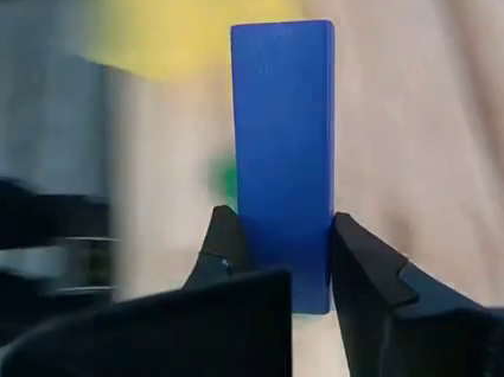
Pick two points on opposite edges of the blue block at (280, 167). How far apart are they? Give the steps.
Real size ~ 2.4 cm
Edge pixels: (237, 169), (332, 166)
Size in the image = sqrt((332 - 237)**2 + (169 - 166)**2) = 95 px
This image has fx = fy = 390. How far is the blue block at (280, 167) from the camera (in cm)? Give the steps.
Depth = focal length * real size / size in the image = 390 * 2.4 / 95 = 9.9 cm
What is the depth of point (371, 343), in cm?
6.9
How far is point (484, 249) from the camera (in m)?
0.239
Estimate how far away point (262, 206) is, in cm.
9.8
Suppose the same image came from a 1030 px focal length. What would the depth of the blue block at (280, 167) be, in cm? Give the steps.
Depth = focal length * real size / size in the image = 1030 * 2.4 / 95 = 26.0 cm
